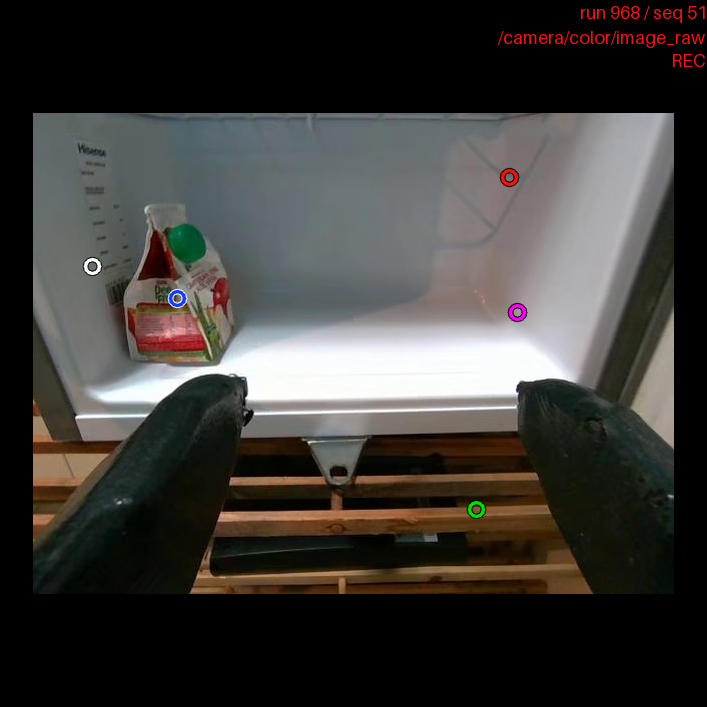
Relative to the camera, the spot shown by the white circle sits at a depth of 0.285 m.
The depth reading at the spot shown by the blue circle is 0.309 m.
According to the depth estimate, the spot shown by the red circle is 0.376 m from the camera.
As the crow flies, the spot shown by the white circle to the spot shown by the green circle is 0.316 m.
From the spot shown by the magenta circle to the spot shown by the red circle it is 0.127 m.
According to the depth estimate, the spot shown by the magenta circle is 0.375 m from the camera.
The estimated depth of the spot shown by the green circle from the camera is 0.273 m.
